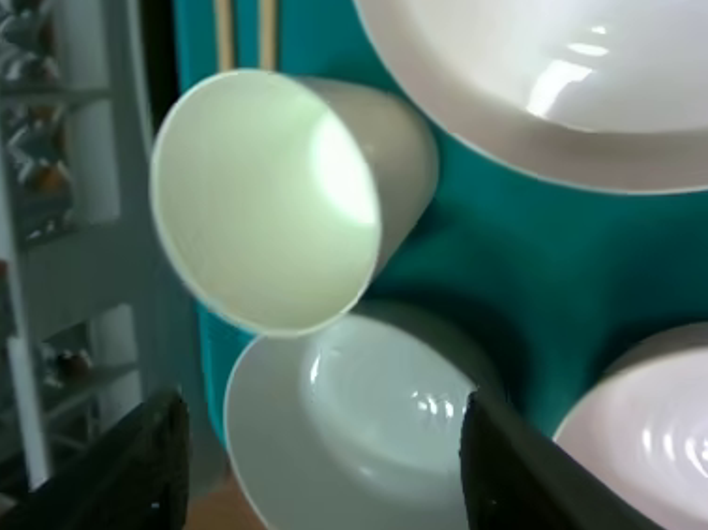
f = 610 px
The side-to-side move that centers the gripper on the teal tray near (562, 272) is 8.7 centimetres right.
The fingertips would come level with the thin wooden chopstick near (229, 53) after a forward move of 19.2 centimetres.
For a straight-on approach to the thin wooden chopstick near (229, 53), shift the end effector 4.1 centimetres left and 1.9 centimetres up.
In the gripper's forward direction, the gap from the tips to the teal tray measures 11.8 centimetres.
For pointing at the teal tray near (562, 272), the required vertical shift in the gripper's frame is down.
